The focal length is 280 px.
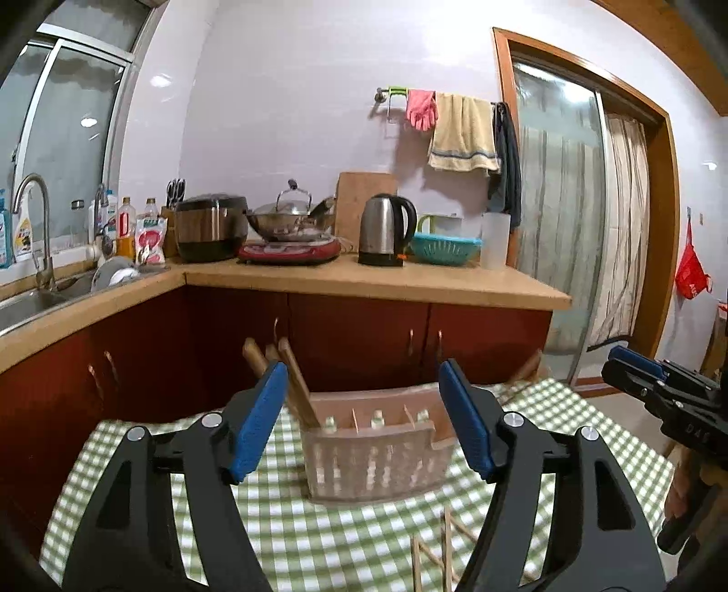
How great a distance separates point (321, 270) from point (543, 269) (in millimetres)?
1310

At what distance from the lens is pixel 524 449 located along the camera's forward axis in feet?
0.207

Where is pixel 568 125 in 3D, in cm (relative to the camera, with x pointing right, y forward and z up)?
(125.0, 113.8, 103.3)

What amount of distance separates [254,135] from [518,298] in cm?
131.9

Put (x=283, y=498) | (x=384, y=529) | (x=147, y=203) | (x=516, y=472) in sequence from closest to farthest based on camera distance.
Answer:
(x=516, y=472) → (x=384, y=529) → (x=283, y=498) → (x=147, y=203)

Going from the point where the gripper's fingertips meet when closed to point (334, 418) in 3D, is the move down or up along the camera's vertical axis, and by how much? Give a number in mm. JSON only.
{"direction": "down", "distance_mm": 109}

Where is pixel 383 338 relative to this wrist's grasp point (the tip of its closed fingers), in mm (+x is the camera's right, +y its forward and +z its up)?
(50, 587, -79)

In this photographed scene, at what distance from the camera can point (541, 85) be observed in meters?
1.093

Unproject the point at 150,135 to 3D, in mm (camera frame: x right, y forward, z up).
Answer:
(-1070, 923, 796)

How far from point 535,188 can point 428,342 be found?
122.2 centimetres

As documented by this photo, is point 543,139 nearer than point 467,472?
No

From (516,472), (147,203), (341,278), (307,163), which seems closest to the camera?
(516,472)

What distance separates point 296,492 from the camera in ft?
0.970

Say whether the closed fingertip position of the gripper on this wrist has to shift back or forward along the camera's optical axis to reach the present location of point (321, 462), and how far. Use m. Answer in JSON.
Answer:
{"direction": "forward", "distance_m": 0.124}

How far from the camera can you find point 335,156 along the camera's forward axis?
1.140 meters

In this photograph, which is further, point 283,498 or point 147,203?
point 147,203

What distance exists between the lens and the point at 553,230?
1328 mm

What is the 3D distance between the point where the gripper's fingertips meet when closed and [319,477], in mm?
219

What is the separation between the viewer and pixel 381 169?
1135 mm

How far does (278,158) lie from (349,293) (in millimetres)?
872

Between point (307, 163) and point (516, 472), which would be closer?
point (516, 472)

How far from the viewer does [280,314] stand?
0.730 m

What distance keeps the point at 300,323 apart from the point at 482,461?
0.694 metres

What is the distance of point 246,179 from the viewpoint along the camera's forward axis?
1.198 metres

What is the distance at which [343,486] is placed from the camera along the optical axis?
269 millimetres

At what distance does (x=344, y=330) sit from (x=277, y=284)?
0.210 meters

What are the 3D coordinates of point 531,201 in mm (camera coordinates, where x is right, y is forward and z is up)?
(936, 1310, 519)
